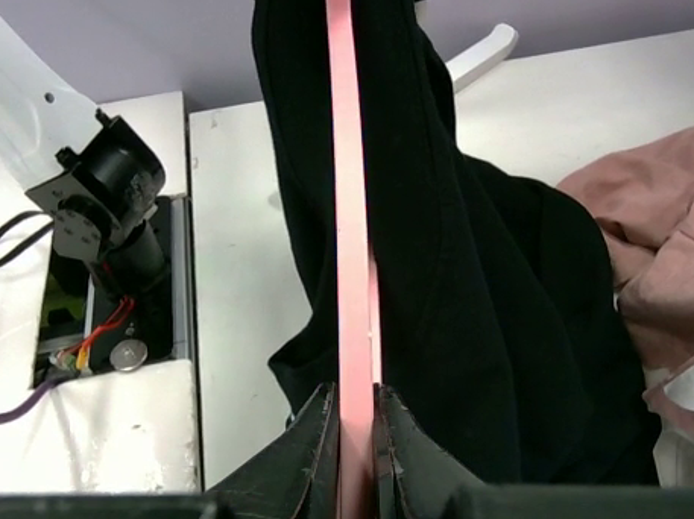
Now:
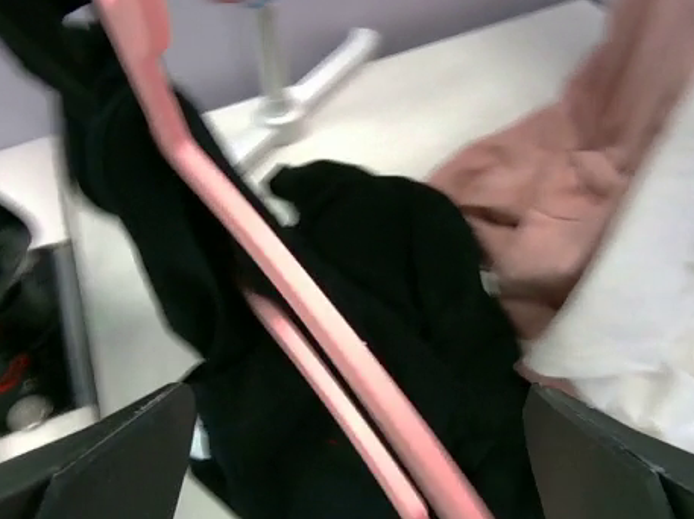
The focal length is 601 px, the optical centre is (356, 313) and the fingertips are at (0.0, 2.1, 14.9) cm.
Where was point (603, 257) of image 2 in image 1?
out of view
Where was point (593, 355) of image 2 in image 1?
out of view
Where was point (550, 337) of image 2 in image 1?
out of view
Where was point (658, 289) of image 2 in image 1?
out of view
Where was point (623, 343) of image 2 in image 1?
out of view
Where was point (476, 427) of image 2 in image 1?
[595, 449]
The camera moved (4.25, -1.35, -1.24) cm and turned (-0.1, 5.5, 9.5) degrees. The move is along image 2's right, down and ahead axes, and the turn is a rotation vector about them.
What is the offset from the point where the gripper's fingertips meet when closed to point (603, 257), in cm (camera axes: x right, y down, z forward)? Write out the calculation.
Match in image 1: out of view, so can't triangulate
Depth ≈ 30.2 cm
Right of the camera = (x - centre x) · depth / focal length = (603 - 356) · 30.2 / 601 = 12.4 cm
Down from the camera = (y - centre y) · depth / focal length = (257 - 313) · 30.2 / 601 = -2.8 cm
From the fingertips = (right, down, depth) - fingertips = (12.4, -2.8, 30.2) - (0.0, 2.1, 14.9) = (12.4, -4.9, 15.3) cm
Between the fingers? no
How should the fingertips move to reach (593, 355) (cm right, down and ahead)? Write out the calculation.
Match in image 1: out of view, so can't triangulate
Depth ≈ 33.4 cm
Right of the camera = (x - centre x) · depth / focal length = (593 - 356) · 33.4 / 601 = 13.2 cm
Down from the camera = (y - centre y) · depth / focal length = (355 - 313) · 33.4 / 601 = 2.3 cm
From the fingertips = (right, down, depth) - fingertips = (13.2, 2.3, 33.4) - (0.0, 2.1, 14.9) = (13.2, 0.2, 18.5) cm
Between the fingers? no
